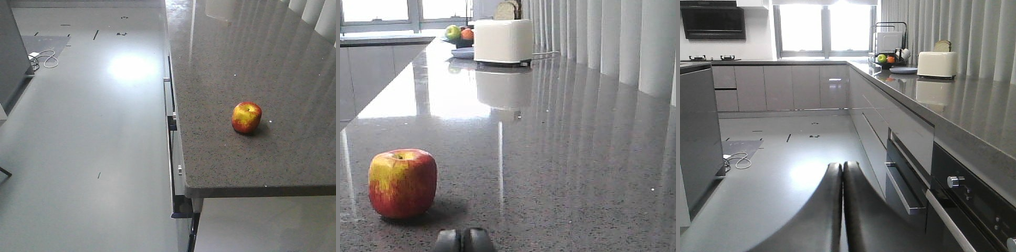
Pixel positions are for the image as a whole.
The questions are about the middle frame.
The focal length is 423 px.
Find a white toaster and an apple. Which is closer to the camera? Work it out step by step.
White toaster: pixel (504, 41), depth ≈ 163.9 cm
Apple: pixel (402, 183), depth ≈ 41.9 cm
Compare the depths: 41.9 < 163.9
Closer: apple
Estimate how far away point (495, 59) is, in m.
1.693
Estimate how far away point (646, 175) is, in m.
0.536
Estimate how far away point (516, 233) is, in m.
0.398
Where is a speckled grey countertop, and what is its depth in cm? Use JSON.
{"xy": [601, 218], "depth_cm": 42.7}
